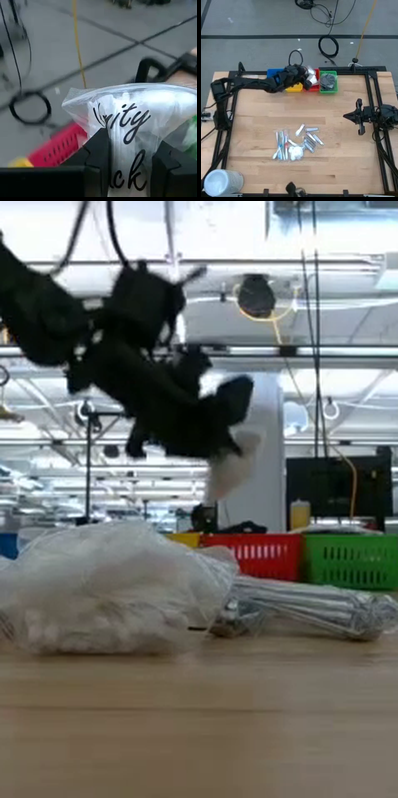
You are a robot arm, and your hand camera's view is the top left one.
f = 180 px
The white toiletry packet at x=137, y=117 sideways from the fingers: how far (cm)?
right: 0.6

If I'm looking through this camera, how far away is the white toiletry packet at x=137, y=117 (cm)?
9.2

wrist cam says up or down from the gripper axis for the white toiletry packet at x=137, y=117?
up

